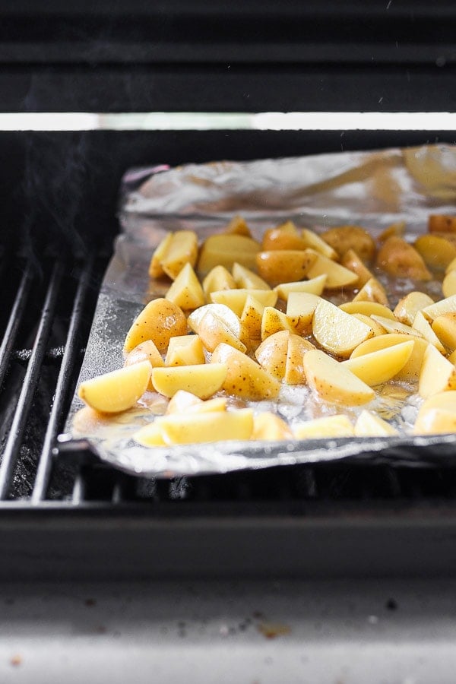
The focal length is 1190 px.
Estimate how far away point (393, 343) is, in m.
0.73
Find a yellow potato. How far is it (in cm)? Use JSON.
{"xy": [207, 426], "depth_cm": 63.6}
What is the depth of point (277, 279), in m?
0.84
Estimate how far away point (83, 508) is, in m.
0.60
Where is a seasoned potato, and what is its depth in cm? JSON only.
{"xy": [190, 379], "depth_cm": 69.4}
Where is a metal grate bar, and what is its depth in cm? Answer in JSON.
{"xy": [63, 384], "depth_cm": 72.1}
